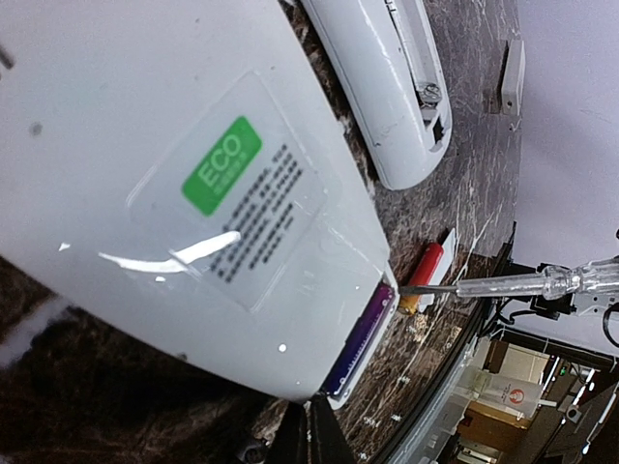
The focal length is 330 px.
Query: Which is more close to camera, point (394, 433) or the red battery seen at (425, 275)?
Result: red battery seen at (425, 275)
Query: camera to point (218, 388) distance pls
(Unit: centimeters) Just the number.
Result: 8.0
Query: Check: point (291, 444) nearer than 9 cm to camera?
Result: yes
